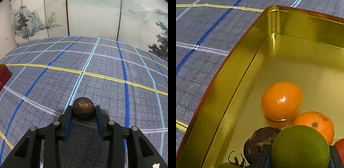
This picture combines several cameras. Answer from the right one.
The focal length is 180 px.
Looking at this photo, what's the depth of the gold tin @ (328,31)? 21.3 cm or so.
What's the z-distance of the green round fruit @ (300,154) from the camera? Roughly 9.0 cm from the viewpoint.
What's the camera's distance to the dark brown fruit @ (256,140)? Roughly 14.2 cm.
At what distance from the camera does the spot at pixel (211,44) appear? About 25.8 cm from the camera.
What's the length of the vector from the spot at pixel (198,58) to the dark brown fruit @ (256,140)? Approximately 15.4 cm.
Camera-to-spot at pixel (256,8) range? About 30.4 cm.
